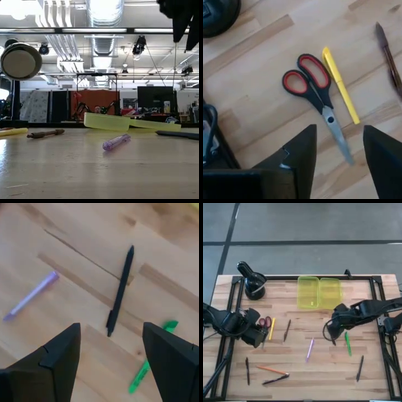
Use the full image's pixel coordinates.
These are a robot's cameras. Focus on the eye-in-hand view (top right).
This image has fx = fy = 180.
**Tell me the horizontal and vertical moves to align the end effector with the brown pencil at x=390, y=62. Report lengths in cm. Format: JSON Positive means right and up.**
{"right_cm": 10.0, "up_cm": 1.4}

**Tell me whether the red-handled scissors at x=314, y=90 is left or right of the end effector. Format: JSON**
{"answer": "left"}

**How far ahead of the fingertips, along the approach axis, is the brown pencil at x=390, y=62? Report lengths in cm. Format: JSON**
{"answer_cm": 20.3}

**How much more must the gripper move forward for its fingers to be level with the red-handled scissors at x=314, y=90? Report lengths in cm. Format: JSON**
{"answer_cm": 18.6}

